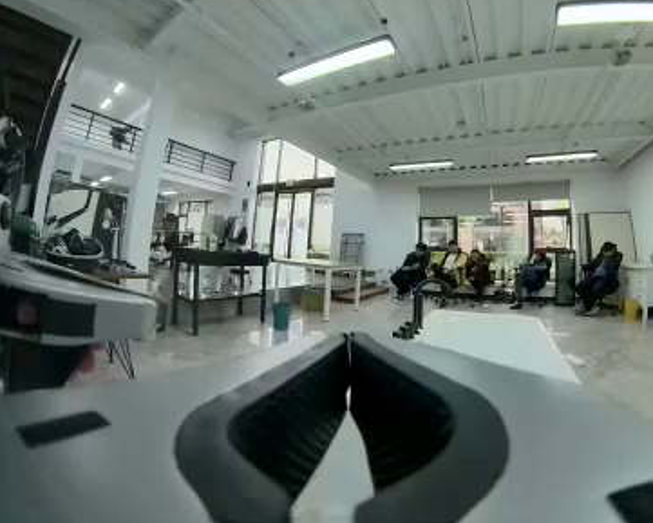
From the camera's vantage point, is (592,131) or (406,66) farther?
(592,131)

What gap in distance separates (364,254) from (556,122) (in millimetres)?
4670

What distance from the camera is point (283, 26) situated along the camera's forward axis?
1.938 m

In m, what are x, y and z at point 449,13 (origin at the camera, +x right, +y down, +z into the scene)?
(1.030, -2.034, 1.548)

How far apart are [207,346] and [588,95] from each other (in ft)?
17.264

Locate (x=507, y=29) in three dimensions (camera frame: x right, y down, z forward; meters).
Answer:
(1.623, -1.989, 1.558)

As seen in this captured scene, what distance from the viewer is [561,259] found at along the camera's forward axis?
449.6cm

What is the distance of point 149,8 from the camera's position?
162.7 cm

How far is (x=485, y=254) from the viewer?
519.1 centimetres

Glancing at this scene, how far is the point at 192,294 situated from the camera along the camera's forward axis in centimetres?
306.6

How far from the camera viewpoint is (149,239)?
263.9 centimetres

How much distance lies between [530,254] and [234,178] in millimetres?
7272

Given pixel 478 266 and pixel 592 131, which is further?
pixel 478 266

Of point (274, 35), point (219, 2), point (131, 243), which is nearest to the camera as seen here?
point (219, 2)

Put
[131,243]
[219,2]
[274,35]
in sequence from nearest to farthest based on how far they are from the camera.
[219,2] → [274,35] → [131,243]

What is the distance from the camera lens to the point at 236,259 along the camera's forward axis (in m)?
3.158

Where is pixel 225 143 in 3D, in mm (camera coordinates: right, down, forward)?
(-2697, -2959, 6450)

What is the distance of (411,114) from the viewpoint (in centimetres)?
347.2

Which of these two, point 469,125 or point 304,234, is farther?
point 304,234

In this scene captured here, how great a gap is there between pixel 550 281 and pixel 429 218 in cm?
302.3

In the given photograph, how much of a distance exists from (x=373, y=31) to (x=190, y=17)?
1.768m

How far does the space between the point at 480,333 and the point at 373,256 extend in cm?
485.3

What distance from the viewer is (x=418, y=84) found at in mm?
2461
